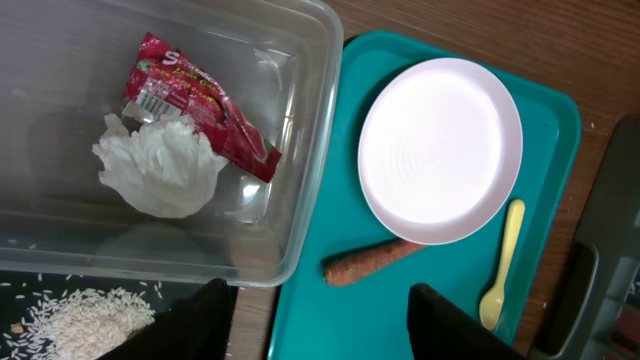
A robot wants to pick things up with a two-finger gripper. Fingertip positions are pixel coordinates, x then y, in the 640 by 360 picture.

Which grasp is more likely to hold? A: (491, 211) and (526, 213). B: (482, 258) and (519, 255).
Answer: B

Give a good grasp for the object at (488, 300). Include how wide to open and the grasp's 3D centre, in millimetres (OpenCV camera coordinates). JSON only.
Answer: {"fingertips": [[486, 263], [512, 263]], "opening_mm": 39, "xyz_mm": [217, 100, 392]}

